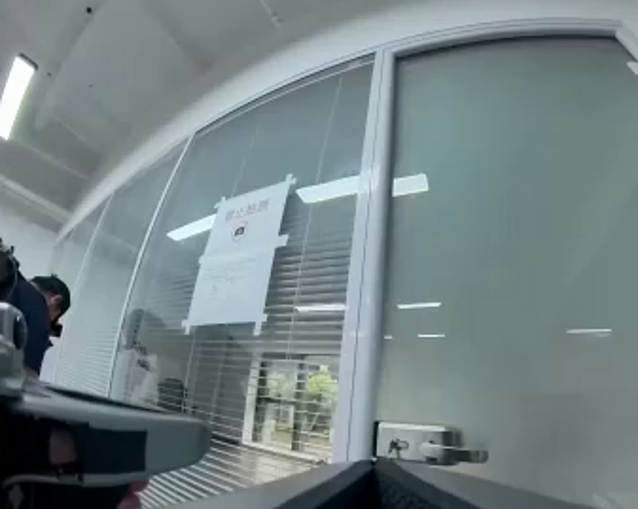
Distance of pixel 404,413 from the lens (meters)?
0.459 meters
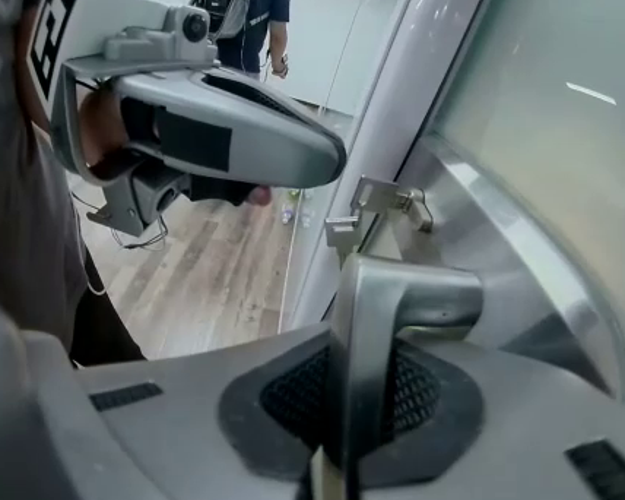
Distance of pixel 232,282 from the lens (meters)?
1.247 meters
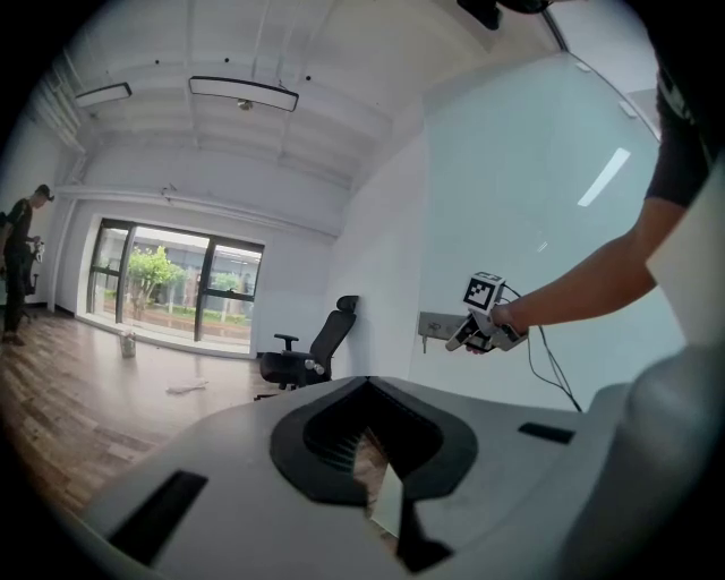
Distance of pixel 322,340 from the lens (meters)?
1.617 meters
